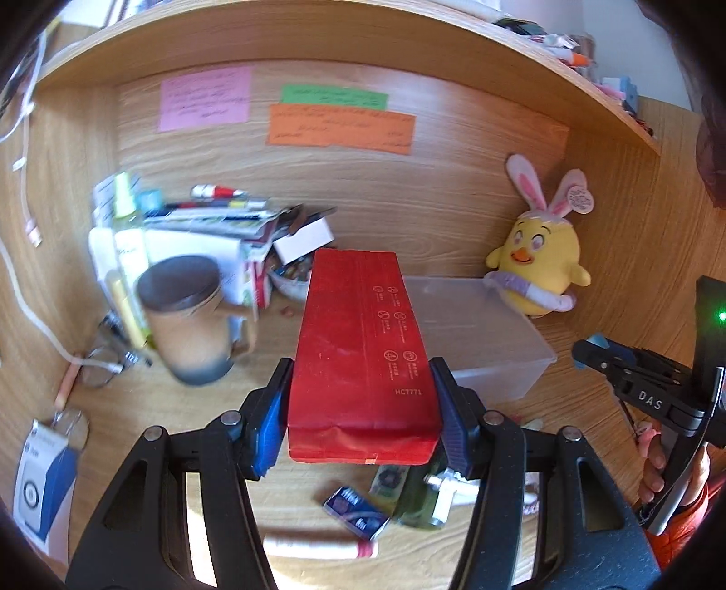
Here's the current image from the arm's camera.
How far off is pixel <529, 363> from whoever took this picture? Approx. 23.6 centimetres.
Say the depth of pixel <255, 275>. Approx. 33.2 centimetres.
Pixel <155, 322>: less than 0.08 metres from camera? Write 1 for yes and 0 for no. 0
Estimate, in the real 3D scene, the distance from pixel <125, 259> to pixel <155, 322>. Approx. 8.8 centimetres.
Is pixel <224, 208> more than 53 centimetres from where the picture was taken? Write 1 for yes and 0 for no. 0
